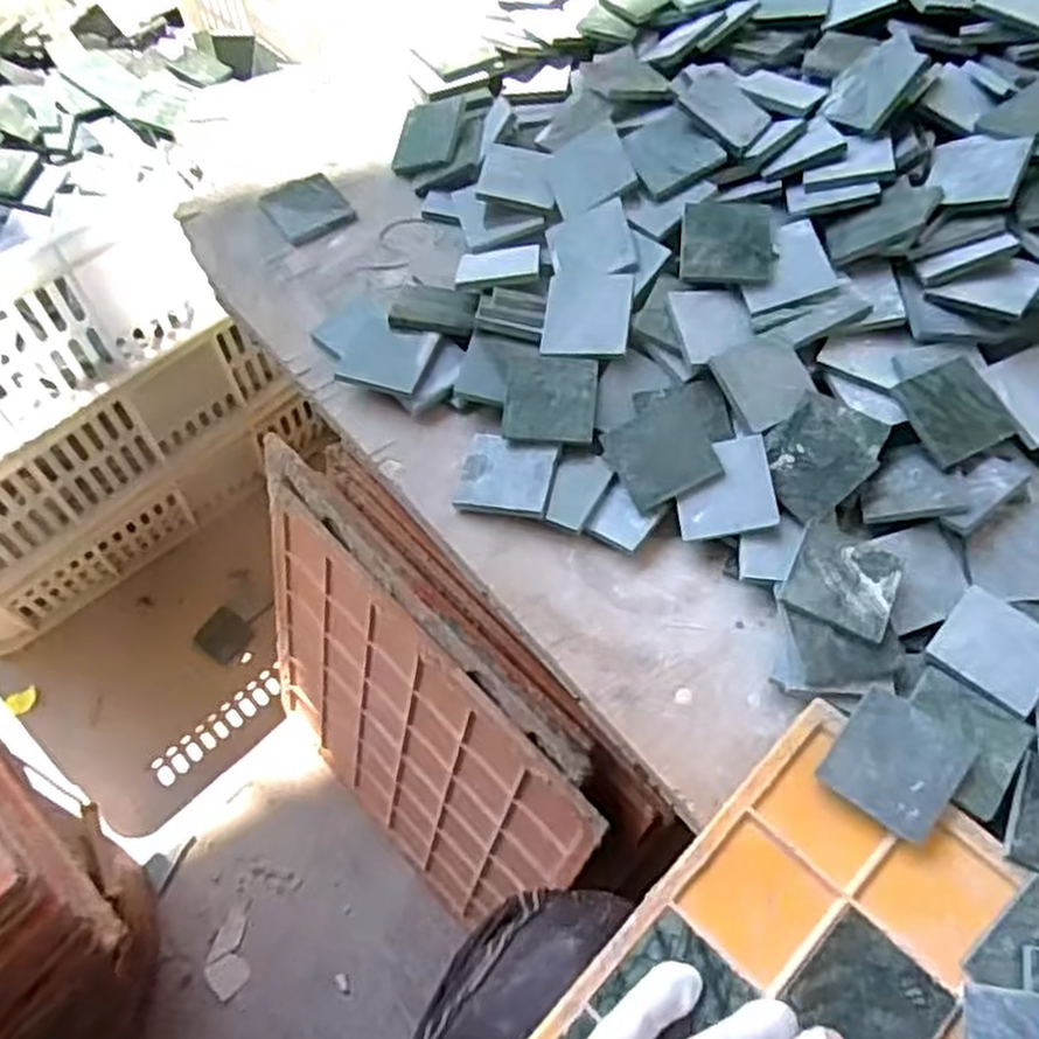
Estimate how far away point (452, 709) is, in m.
0.684
